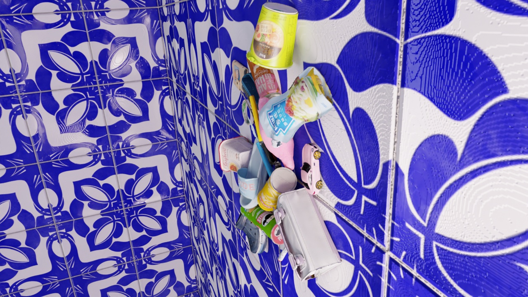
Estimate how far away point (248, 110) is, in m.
1.248
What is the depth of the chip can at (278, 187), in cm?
103.6
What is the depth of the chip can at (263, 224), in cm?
117.9
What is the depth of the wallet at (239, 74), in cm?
125.5
